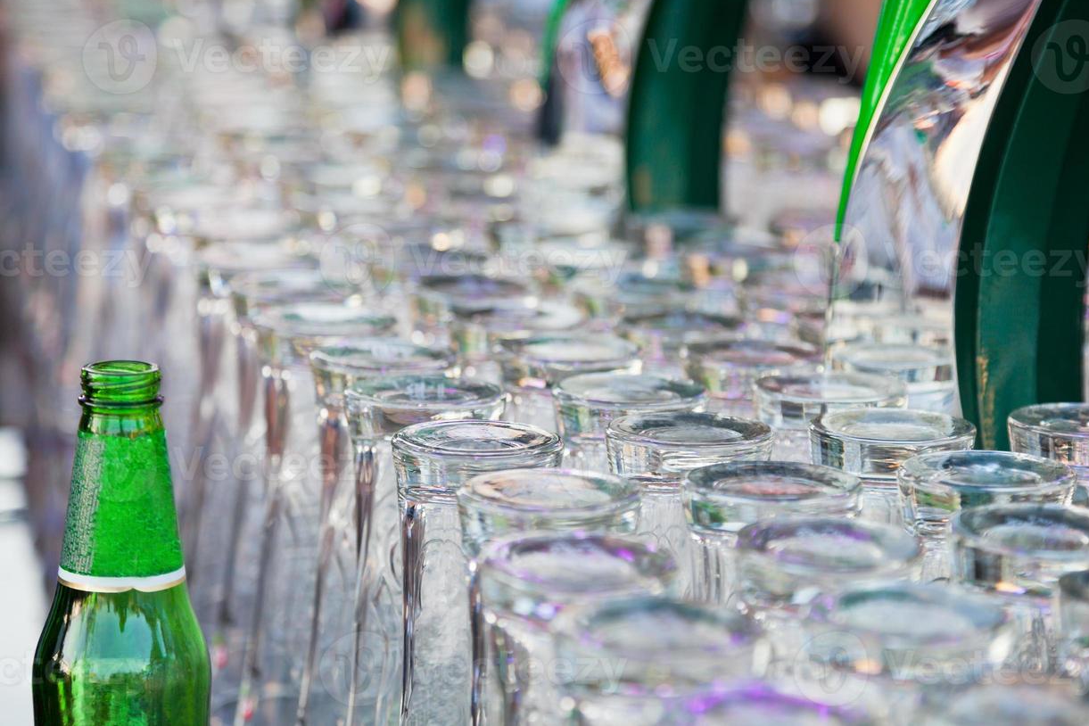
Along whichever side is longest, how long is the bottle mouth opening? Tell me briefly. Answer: About 2.6 cm.
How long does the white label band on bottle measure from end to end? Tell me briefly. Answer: around 4.1 cm
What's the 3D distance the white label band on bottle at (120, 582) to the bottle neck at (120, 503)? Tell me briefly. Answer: Just about 2.6 cm.
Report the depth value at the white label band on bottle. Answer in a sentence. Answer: That's 91.0 cm.
